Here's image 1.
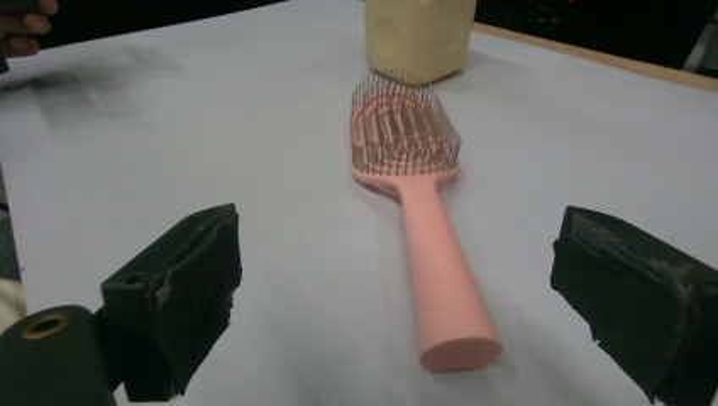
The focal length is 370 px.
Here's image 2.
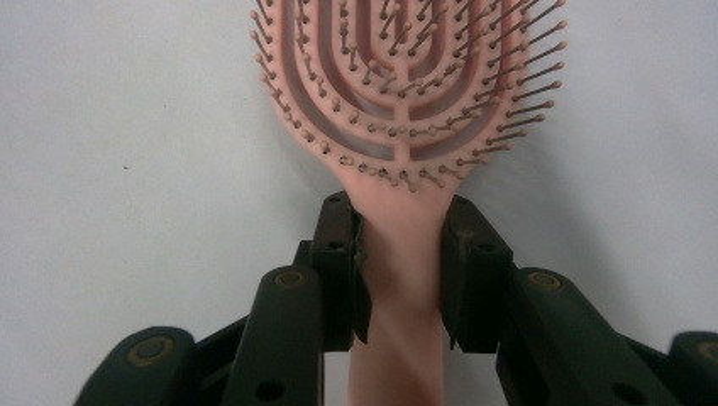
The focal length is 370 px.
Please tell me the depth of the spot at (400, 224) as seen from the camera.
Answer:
Roughly 79mm.
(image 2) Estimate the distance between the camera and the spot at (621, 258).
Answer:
Roughly 112mm.
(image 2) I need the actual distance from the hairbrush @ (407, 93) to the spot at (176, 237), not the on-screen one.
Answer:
Roughly 76mm.
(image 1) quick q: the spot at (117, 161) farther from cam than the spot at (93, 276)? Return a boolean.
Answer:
True
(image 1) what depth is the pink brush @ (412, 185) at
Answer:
Roughly 205mm.
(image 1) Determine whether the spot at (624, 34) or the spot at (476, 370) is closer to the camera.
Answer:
The spot at (476, 370).
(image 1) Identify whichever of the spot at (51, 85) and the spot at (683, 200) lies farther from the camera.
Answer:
The spot at (51, 85).
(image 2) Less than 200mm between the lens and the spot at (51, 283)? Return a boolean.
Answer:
True
